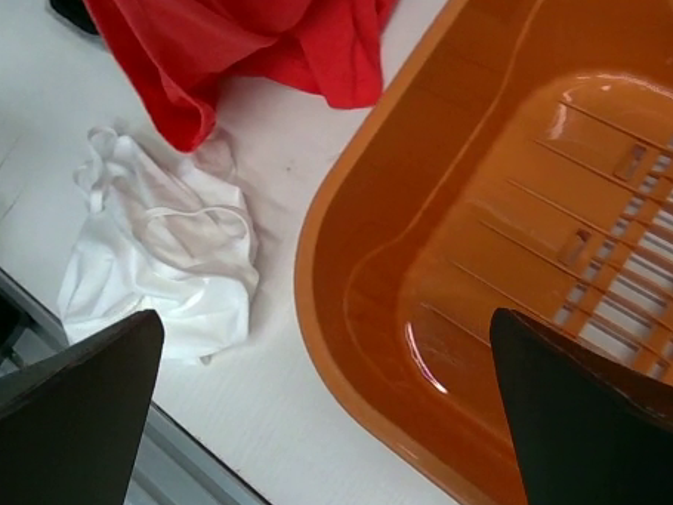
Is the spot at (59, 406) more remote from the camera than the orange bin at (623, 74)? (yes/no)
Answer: No
